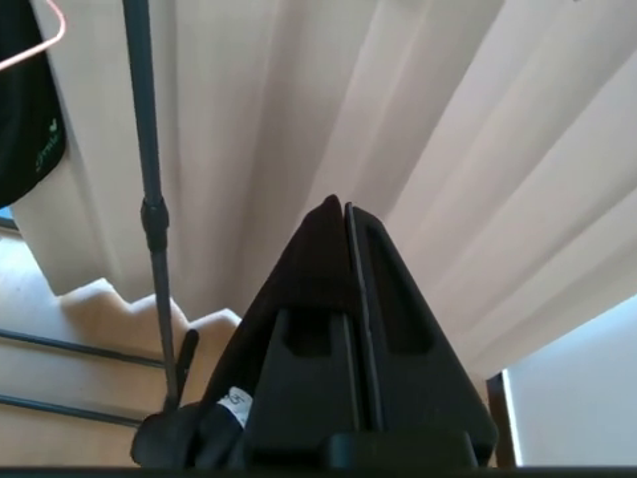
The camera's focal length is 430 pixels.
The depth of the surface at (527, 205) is 80 centimeters.
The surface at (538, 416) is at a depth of 103 centimeters.
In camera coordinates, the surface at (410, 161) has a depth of 71 centimeters.
